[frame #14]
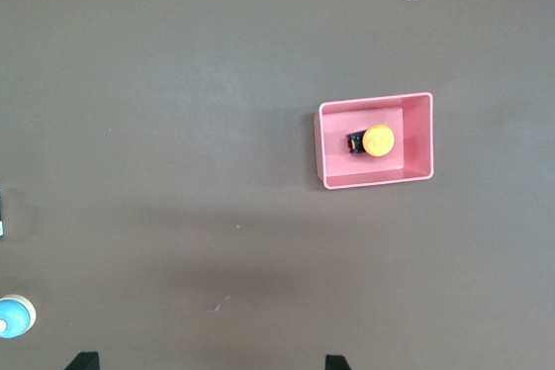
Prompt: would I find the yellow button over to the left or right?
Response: Right

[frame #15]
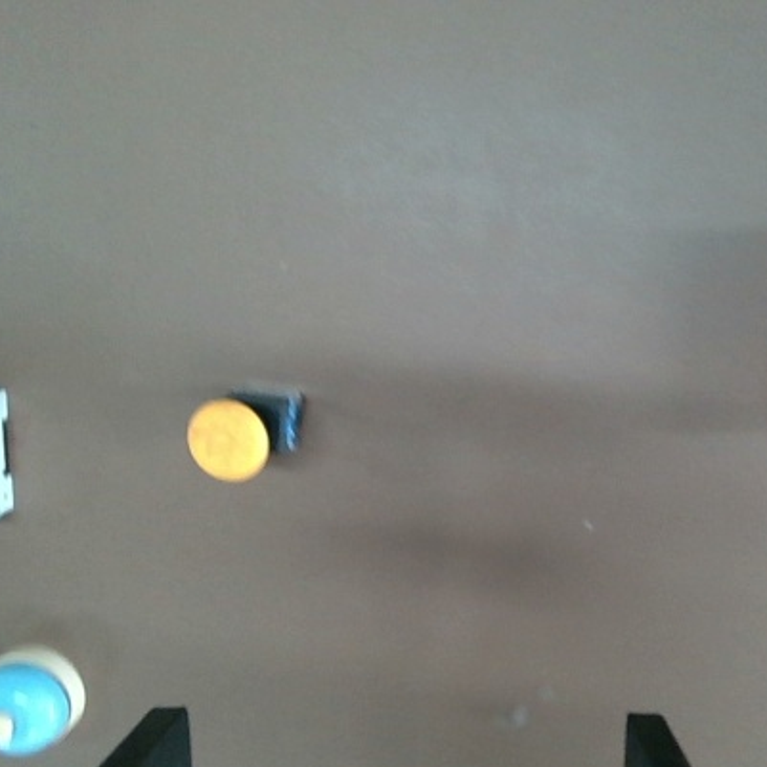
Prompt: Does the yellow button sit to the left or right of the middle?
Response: Left

